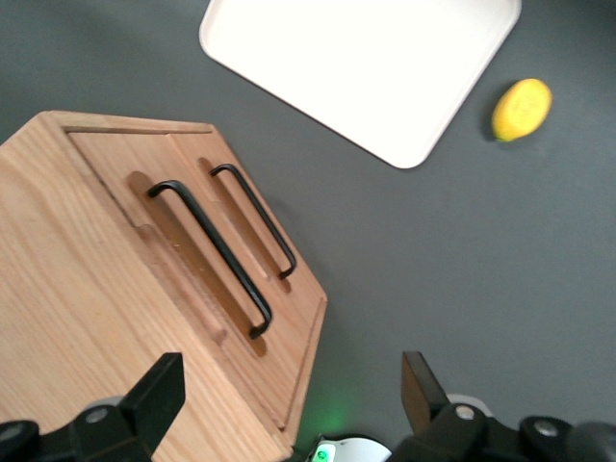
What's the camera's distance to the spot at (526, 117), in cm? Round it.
approx. 48 centimetres
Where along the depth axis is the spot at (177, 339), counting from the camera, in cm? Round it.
approx. 30 centimetres
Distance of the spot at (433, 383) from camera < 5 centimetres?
no
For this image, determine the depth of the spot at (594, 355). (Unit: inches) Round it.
approx. 23 inches
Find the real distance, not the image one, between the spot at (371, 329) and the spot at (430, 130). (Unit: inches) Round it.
approx. 13 inches
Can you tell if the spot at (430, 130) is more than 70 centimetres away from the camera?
no
